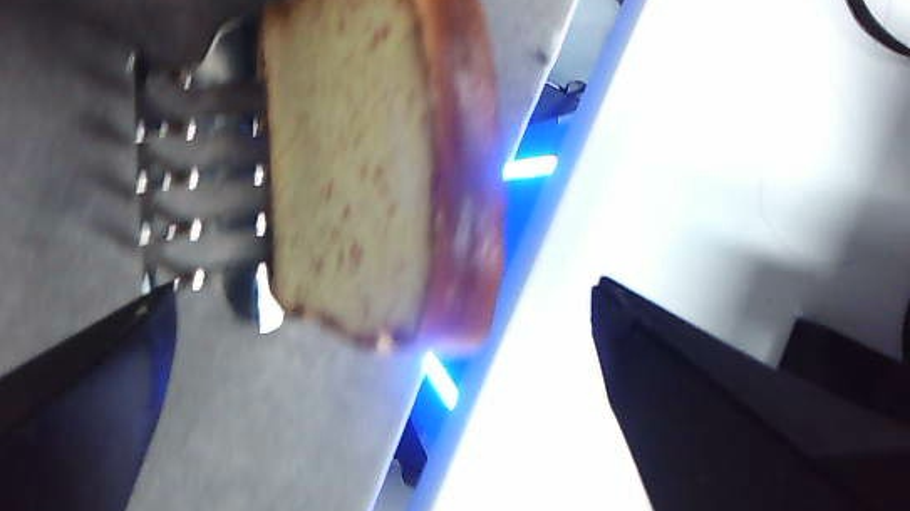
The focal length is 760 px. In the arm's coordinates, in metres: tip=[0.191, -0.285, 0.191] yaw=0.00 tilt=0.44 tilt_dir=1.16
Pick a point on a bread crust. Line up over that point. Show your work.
Bread crust: pixel (468, 196)
Where the gripper would land: (328, 266)
Offset right in the image ≈ 0.024 m
Offset up in the image ≈ 0.022 m
Image right, in the arm's axes = (cos(yaw), sin(yaw)) = (cos(0.00), sin(0.00)) = (1.000, 0.000)
Image up, in the arm's axes = (-sin(yaw), cos(yaw)) = (0.000, 1.000)
Move = offset right × image right + offset up × image up = 0.024 × (1.000, 0.000) + 0.022 × (0.000, 1.000) = (0.024, 0.022) m
Goal = tip + move = (0.191, -0.285) + (0.024, 0.022) = (0.215, -0.263) m
Distance to move = √(0.024² + 0.022²) = 0.033 m
Lined up to begin with (within 0.02 m)? 0.033 ≥ 0.02, so no
